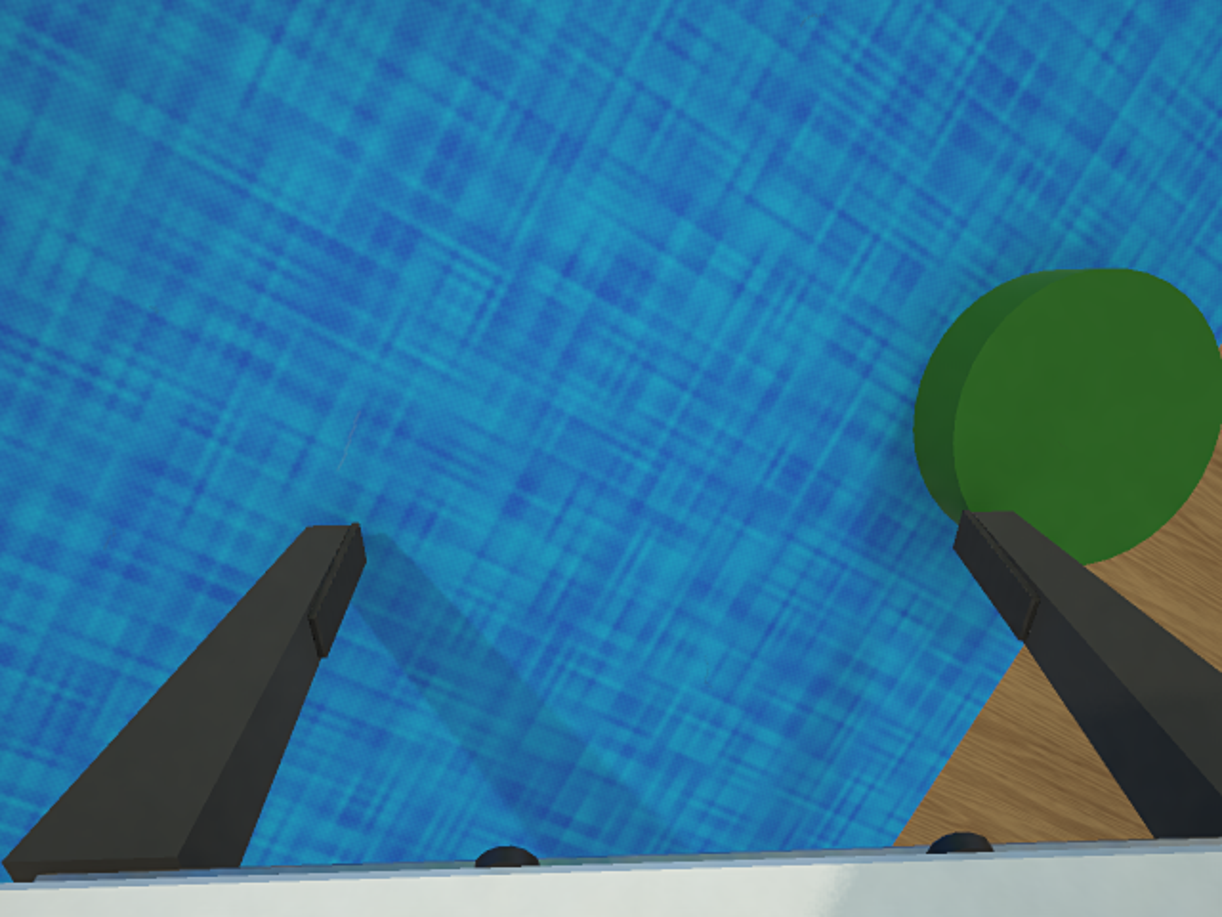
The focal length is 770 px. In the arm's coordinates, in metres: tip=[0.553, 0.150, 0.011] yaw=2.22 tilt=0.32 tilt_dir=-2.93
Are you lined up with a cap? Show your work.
Cap: pixel (1072, 407)
Spot straight below the gripper: (651, 519)
Offset right in the picture ≈ 0.062 m
Offset up in the picture ≈ 0.017 m
Picture right, in the arm's axes = (cos(yaw), sin(yaw)) = (cos(2.22), sin(2.22)) = (-0.605, 0.797)
Picture up, in the arm's axes = (-sin(yaw), cos(yaw)) = (-0.797, -0.605)
Move = offset right × picture right + offset up × picture up = 0.062 × (-0.605, 0.797) + 0.017 × (-0.797, -0.605) = (-0.051, 0.039) m
New position = tip + move = (0.553, 0.150) + (-0.051, 0.039) = (0.502, 0.189) m
Distance to move = √((-0.051)² + 0.039²) = 0.064 m
Lined up (within 0.02 m)? 0.064 ≥ 0.02, so no
